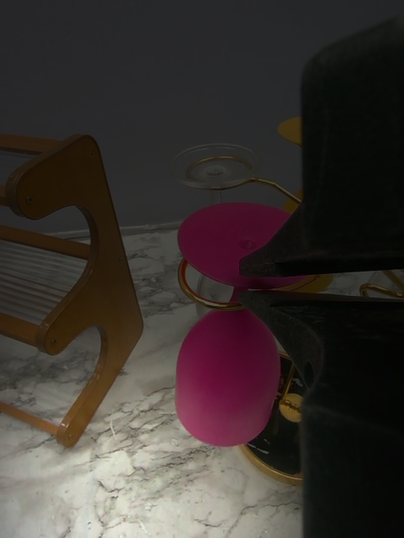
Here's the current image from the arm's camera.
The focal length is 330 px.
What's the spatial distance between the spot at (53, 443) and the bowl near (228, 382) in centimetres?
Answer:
~30.1 cm
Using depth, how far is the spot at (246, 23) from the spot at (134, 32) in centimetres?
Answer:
~17.6 cm
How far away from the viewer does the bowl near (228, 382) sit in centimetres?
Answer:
~21.5 cm
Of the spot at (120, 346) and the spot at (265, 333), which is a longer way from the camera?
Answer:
the spot at (120, 346)
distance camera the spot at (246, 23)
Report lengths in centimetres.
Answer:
~51.7 cm
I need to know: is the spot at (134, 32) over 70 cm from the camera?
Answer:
nope
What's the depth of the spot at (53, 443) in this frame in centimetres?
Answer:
~39.6 cm
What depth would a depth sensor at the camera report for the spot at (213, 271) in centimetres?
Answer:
~15.9 cm
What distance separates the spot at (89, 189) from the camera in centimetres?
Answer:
~32.2 cm
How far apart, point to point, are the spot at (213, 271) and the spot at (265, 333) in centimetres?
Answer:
~7.7 cm
